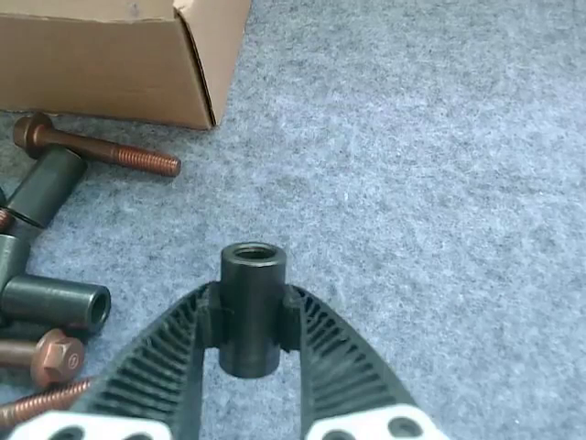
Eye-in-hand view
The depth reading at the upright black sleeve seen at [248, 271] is 10.9 cm.
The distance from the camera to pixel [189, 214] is 17.5 cm.
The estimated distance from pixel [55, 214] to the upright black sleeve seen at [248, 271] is 10.4 cm.
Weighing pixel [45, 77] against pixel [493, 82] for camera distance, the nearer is pixel [45, 77].
